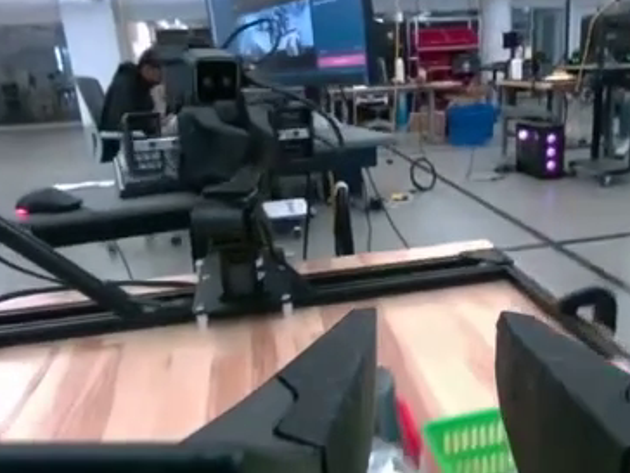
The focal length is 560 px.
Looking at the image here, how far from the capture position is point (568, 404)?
6.9 cm

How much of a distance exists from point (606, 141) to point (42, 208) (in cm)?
499.8

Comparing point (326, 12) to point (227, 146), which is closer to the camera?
point (227, 146)

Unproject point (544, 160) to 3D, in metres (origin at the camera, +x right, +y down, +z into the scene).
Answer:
(2.109, -0.700, 4.921)

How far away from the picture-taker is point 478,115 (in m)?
5.725

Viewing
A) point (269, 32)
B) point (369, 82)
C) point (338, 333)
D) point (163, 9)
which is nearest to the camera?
point (338, 333)

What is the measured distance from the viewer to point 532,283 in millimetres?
720

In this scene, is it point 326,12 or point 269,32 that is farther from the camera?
point 269,32

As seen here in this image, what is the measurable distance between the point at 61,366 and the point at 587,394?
0.683m

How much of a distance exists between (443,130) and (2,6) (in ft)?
13.695

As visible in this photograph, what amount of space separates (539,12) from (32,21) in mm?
4591

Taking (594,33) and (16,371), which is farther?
(594,33)

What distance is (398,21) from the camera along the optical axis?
5.305m

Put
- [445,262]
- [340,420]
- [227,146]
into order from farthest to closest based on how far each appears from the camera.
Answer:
[445,262] > [227,146] > [340,420]

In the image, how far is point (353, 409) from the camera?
76 mm

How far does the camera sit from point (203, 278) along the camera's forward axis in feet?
2.523

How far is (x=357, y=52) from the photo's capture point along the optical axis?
3.293ft

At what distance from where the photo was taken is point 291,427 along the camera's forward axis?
0.204ft

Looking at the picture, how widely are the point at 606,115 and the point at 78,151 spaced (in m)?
4.450

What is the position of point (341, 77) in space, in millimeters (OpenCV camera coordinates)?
(53, -299, 1052)

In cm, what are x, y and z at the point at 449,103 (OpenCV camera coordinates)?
(139.6, -138.0, 566.4)

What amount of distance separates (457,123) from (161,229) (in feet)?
16.807

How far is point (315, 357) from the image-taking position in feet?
0.269
